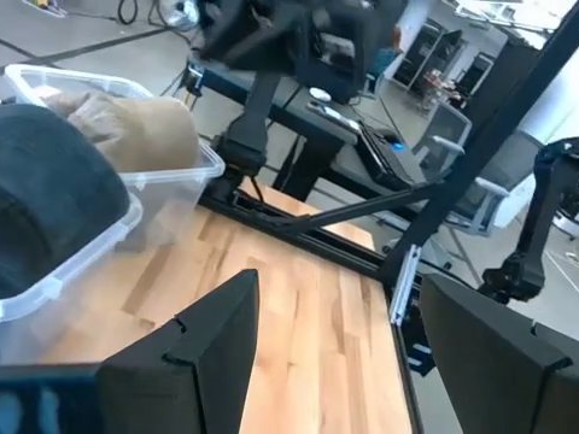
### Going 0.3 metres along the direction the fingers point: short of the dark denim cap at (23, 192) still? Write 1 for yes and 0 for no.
0

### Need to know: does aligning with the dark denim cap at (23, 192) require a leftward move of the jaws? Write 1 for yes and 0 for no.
1

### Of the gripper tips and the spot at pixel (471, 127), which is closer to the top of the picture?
the spot at pixel (471, 127)

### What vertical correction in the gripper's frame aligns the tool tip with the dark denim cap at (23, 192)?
down 0.030 metres

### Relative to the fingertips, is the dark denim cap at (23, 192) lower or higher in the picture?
higher

